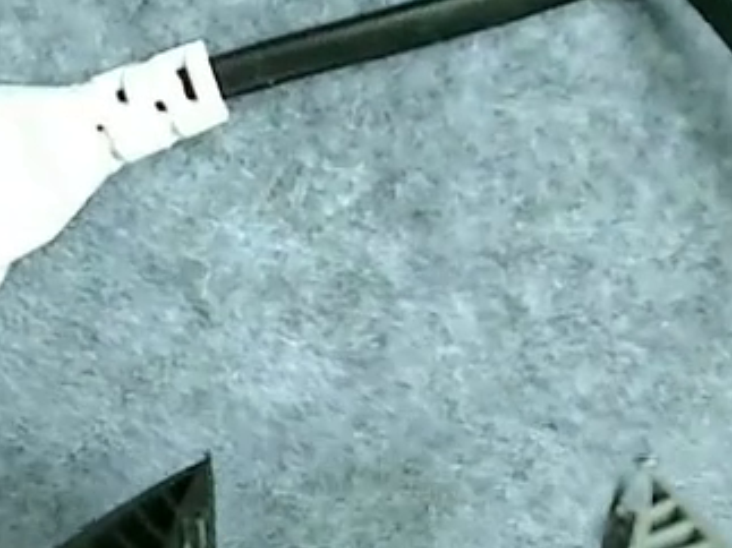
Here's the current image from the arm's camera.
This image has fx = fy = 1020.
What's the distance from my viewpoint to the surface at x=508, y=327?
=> 138 millimetres.
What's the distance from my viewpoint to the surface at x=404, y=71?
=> 122 millimetres.
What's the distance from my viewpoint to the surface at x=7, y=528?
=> 152 millimetres.
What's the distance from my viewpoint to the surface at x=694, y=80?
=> 124 millimetres.
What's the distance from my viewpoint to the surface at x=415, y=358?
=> 140 millimetres.
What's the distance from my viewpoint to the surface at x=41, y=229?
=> 117 millimetres.
